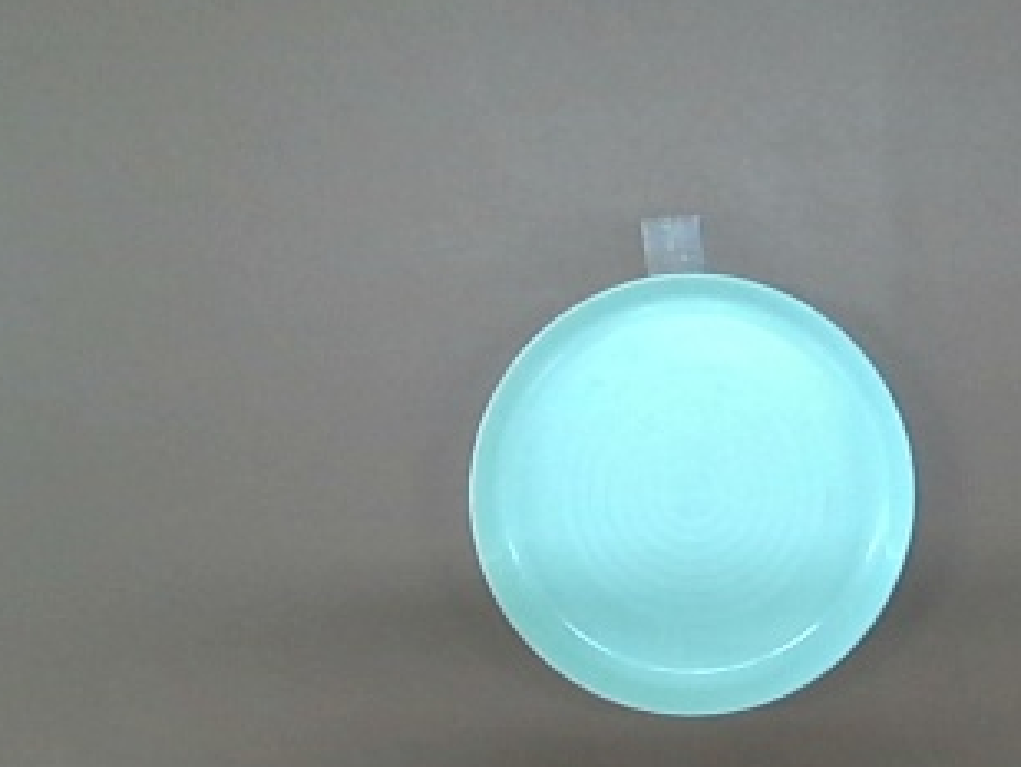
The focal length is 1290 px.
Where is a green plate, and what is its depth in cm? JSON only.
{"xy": [688, 451], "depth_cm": 54.3}
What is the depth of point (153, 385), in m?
0.546
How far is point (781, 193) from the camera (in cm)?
53.1
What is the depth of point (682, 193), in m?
0.532
